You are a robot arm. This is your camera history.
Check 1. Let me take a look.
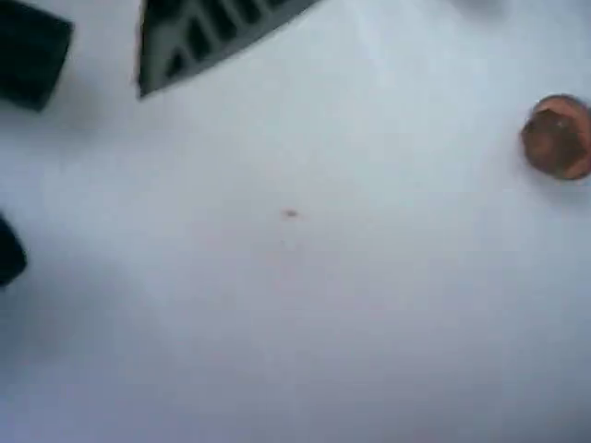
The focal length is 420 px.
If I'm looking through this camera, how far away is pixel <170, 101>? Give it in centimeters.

9.5

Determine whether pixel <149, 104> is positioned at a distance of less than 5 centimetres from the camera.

No

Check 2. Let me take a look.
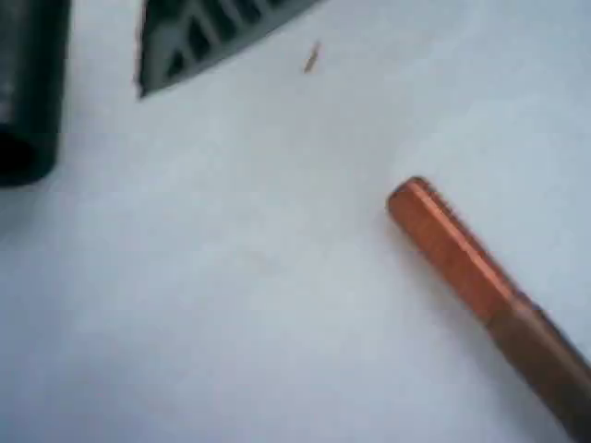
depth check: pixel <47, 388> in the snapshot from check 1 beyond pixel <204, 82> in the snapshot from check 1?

No

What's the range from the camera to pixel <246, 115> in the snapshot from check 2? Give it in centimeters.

7.4

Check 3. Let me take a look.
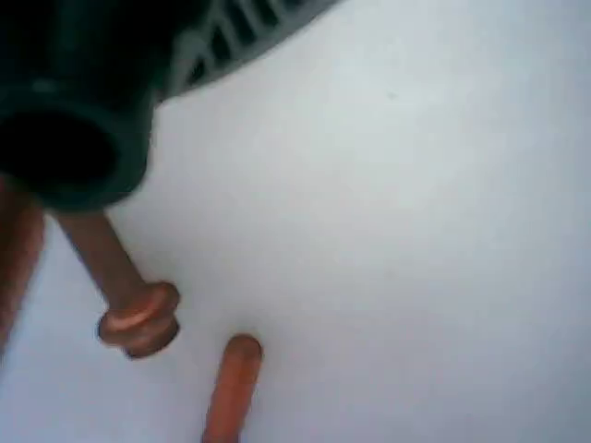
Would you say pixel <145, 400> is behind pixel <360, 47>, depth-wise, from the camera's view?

Yes

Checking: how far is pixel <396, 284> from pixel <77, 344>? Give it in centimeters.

8.9

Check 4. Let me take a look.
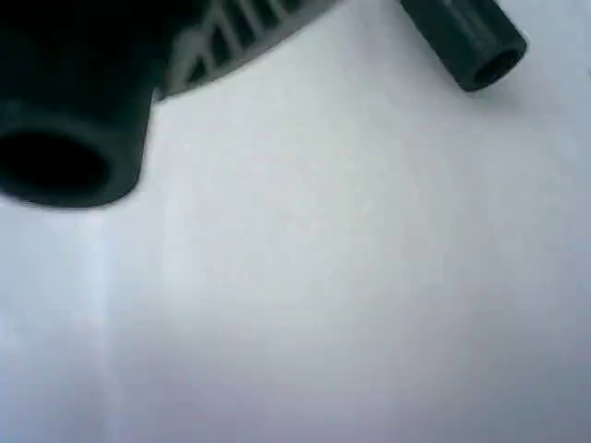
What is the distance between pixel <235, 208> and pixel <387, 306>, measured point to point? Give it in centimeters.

3.4

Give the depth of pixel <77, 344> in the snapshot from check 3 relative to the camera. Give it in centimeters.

11.6

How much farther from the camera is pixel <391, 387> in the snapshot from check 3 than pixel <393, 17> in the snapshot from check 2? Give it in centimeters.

3.3

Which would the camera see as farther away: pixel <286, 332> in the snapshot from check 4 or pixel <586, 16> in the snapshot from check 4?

pixel <586, 16> in the snapshot from check 4

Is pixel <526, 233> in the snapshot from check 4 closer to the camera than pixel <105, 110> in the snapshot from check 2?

No

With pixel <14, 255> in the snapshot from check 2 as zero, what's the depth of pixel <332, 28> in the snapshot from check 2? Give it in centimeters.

2.3

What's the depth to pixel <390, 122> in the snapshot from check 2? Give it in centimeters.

7.9

